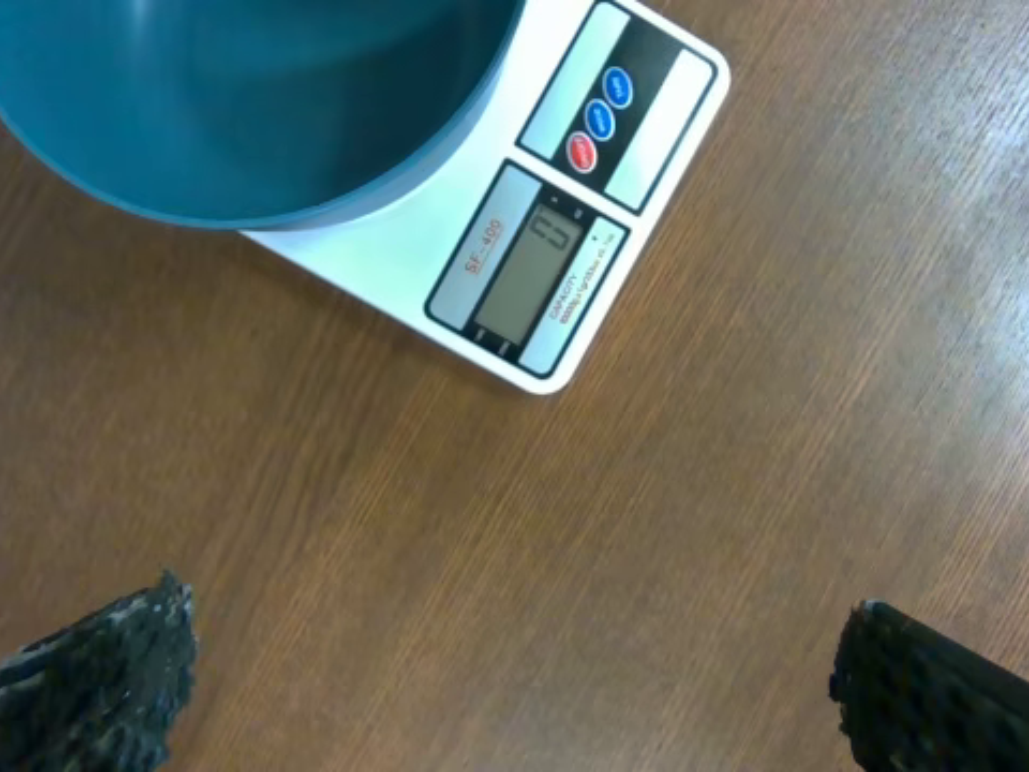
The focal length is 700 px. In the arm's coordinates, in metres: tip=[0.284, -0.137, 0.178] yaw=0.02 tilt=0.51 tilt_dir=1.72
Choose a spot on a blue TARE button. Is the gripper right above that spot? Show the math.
Blue TARE button: at (618, 86)
Going straight down, the gripper lands at: (556, 494)
Offset right in the picture: about 0.024 m
Offset up in the picture: about 0.160 m
Picture right, in the arm's axes = (cos(yaw), sin(yaw)) = (cos(0.02), sin(0.02)) = (1.000, 0.020)
Picture up, in the arm's axes = (-sin(yaw), cos(yaw)) = (-0.020, 1.000)
Move = offset right * picture right + offset up * picture up = 0.024 * (1.000, 0.020) + 0.160 * (-0.020, 1.000) = (0.021, 0.160) m
Target = tip + move = (0.284, -0.137) + (0.021, 0.160) = (0.305, 0.023) m
Length of the move = sqrt(0.021^2 + 0.160^2) = 0.161 m
Lined up (within 0.02 m)? 0.161 >= 0.02, so no
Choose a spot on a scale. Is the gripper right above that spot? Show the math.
Scale: at (489, 247)
Going straight down, the gripper lands at: (556, 494)
Offset right in the picture: about -0.025 m
Offset up in the picture: about 0.096 m
Picture right, in the arm's axes = (cos(yaw), sin(yaw)) = (cos(0.02), sin(0.02)) = (1.000, 0.020)
Picture up, in the arm's axes = (-sin(yaw), cos(yaw)) = (-0.020, 1.000)
Move = offset right * picture right + offset up * picture up = -0.025 * (1.000, 0.020) + 0.096 * (-0.020, 1.000) = (-0.027, 0.096) m
Target = tip + move = (0.284, -0.137) + (-0.027, 0.096) = (0.257, -0.041) m
Length of the move = sqrt((-0.027)^2 + 0.096^2) = 0.100 m
Lined up (within 0.02 m)? 0.100 >= 0.02, so no
